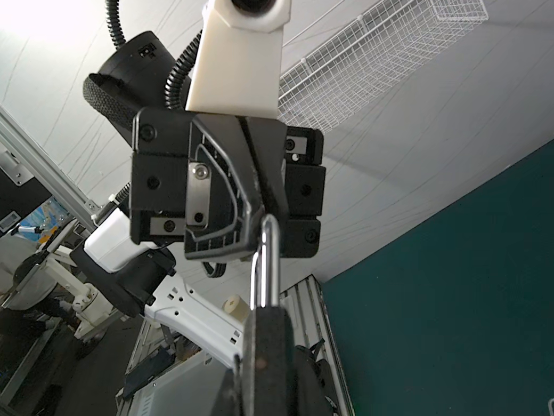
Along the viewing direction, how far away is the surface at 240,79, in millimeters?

177

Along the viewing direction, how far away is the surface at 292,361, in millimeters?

89

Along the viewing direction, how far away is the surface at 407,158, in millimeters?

752

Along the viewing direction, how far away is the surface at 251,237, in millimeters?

119

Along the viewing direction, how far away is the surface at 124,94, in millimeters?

230

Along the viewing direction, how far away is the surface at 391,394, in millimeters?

555

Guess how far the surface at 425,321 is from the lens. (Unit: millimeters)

608

